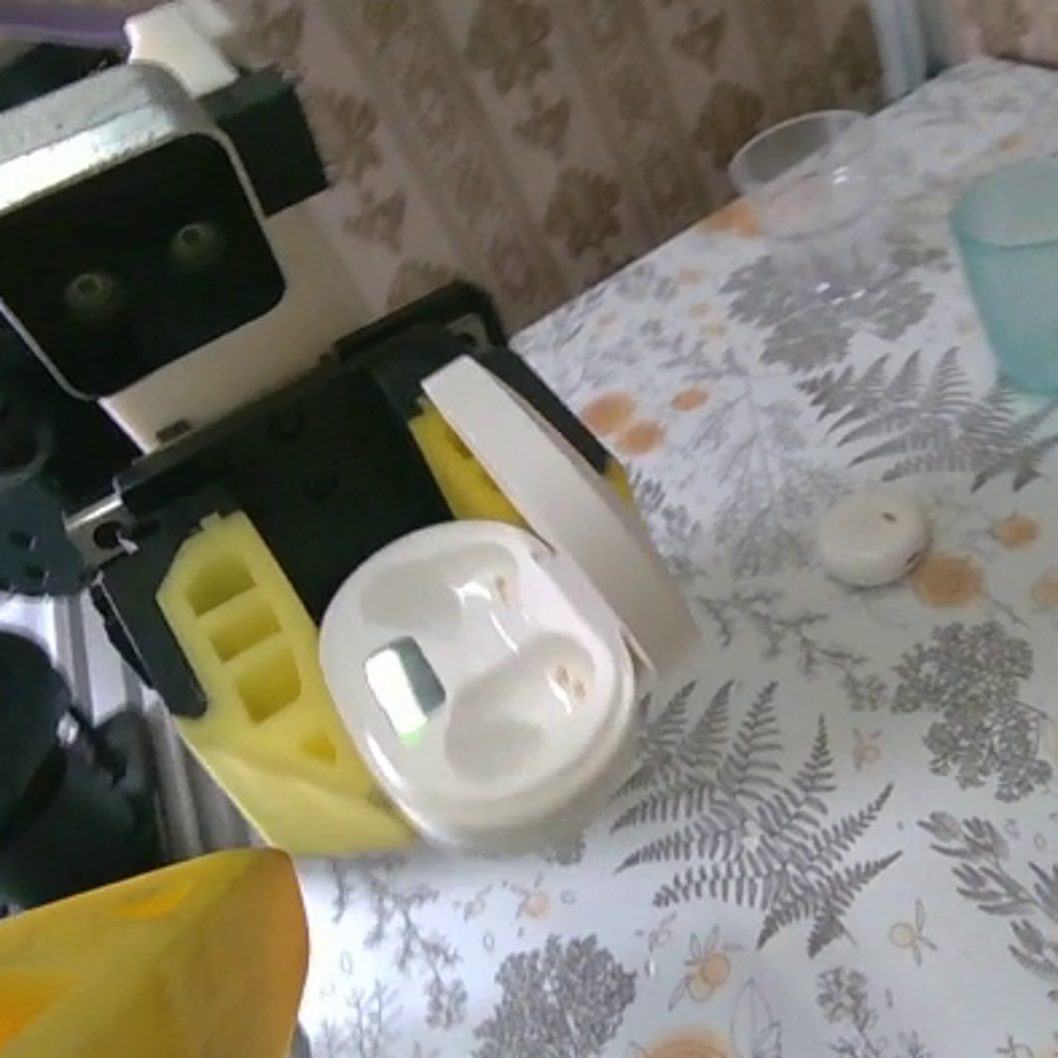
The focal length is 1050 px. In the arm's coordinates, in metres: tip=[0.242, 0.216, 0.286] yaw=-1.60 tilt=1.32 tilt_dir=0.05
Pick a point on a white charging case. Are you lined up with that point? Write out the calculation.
White charging case: pixel (492, 651)
Spot straight below the gripper: below the picture
Gap right in the picture ≈ -0.036 m
Gap up in the picture ≈ 0.056 m
Picture right, in the arm's axes = (cos(yaw), sin(yaw)) = (cos(-1.60), sin(-1.60)) = (-0.029, -1.000)
Picture up, in the arm's axes = (-sin(yaw), cos(yaw)) = (1.000, -0.029)
Move = gap right × picture right + gap up × picture up = -0.036 × (-0.029, -1.000) + 0.056 × (1.000, -0.029) = (0.057, 0.034) m
Goal = tip + move = (0.242, 0.216) + (0.057, 0.034) = (0.299, 0.250) m
Distance to move = √(0.057² + 0.034²) = 0.066 m
Lined up (within 0.02 m)? 0.066 ≥ 0.02, so no
